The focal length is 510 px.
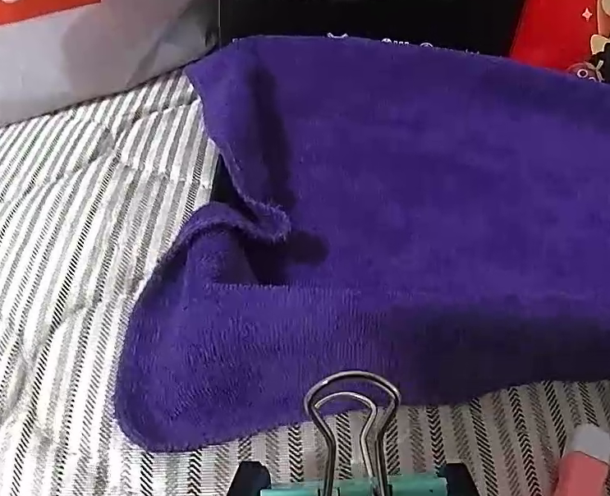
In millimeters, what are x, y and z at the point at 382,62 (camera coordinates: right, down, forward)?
(44, -114, 289)

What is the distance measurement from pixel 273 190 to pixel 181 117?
0.370 feet

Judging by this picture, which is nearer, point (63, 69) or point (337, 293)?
point (337, 293)

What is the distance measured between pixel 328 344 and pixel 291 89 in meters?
0.183

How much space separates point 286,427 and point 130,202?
0.453ft

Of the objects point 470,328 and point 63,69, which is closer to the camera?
point 470,328

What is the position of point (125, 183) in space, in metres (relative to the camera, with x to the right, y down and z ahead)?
(-0.091, -0.035, 0.243)

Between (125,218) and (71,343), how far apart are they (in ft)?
0.229

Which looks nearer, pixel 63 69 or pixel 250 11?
pixel 63 69

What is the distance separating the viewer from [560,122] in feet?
0.980

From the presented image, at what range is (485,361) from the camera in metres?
0.148

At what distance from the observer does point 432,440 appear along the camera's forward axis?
150 millimetres

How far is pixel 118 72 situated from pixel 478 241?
0.791 feet

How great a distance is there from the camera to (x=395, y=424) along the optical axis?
6.06 inches

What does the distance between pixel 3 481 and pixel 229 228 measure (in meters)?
0.115

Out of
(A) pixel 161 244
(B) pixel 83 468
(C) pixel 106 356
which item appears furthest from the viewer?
(A) pixel 161 244

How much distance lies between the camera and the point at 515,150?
0.270m

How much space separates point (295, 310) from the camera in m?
0.142

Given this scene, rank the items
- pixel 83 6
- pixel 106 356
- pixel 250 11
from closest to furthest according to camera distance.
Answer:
pixel 106 356, pixel 83 6, pixel 250 11

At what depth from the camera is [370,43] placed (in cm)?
28.9

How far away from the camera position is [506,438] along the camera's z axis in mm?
150

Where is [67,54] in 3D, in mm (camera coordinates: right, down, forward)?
(-141, -121, 262)

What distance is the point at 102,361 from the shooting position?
169mm
